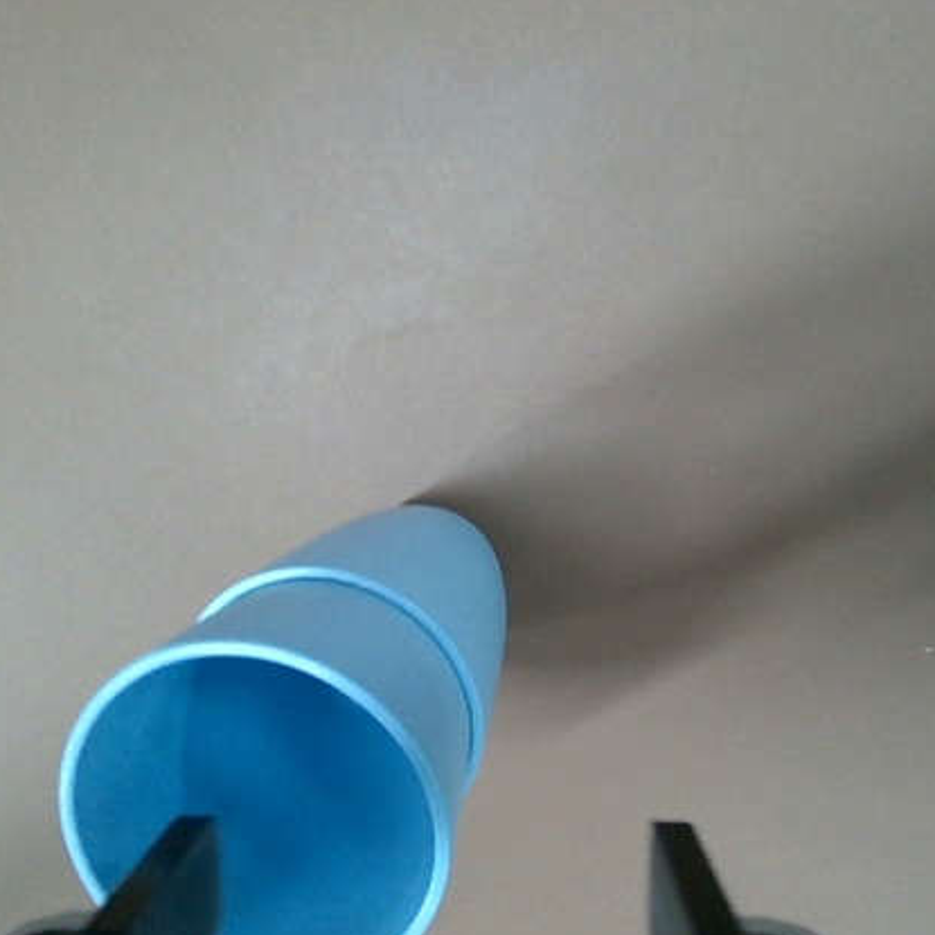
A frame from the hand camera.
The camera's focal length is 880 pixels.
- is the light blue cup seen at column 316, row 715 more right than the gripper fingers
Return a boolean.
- false
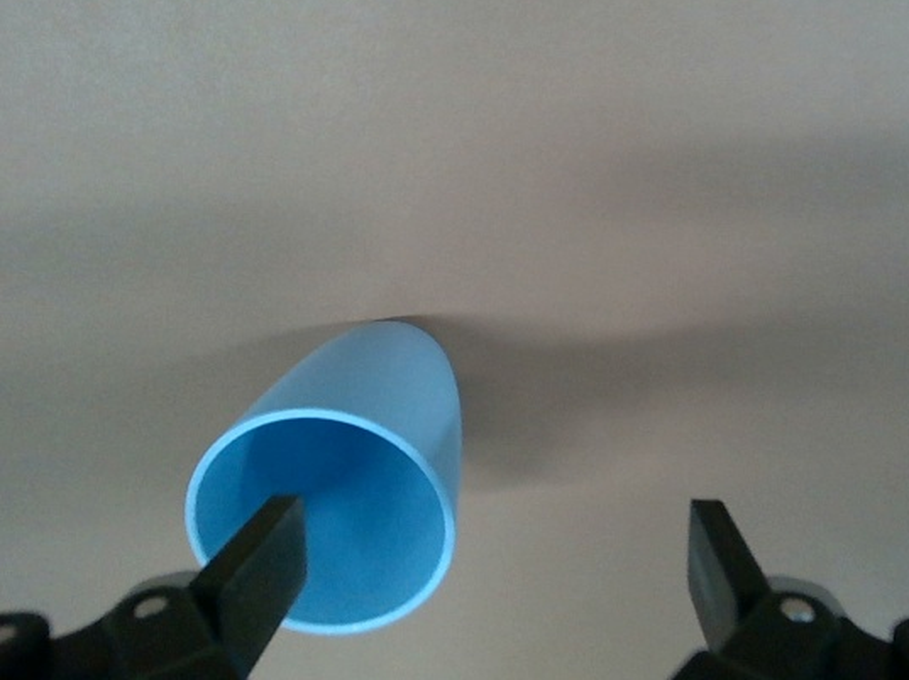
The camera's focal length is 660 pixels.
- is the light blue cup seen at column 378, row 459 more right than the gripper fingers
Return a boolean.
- false
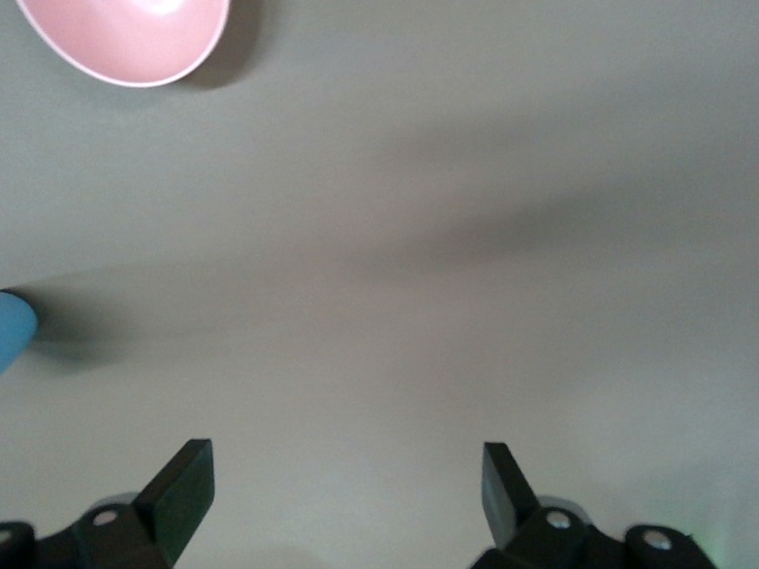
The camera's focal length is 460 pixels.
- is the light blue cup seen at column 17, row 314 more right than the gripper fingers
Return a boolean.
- false
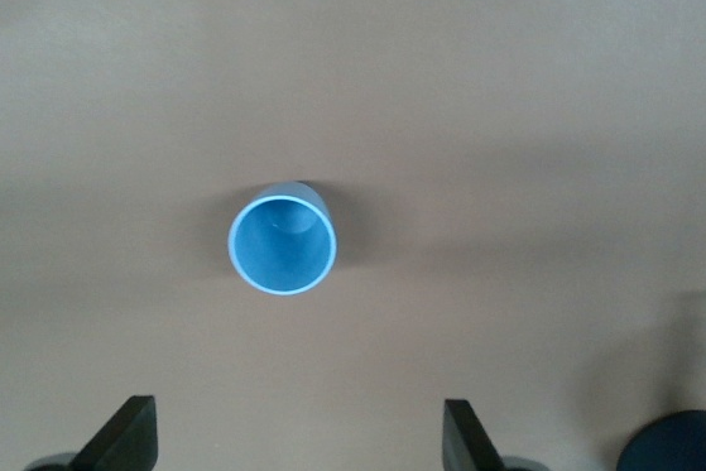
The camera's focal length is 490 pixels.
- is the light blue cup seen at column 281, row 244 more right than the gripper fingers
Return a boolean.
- false
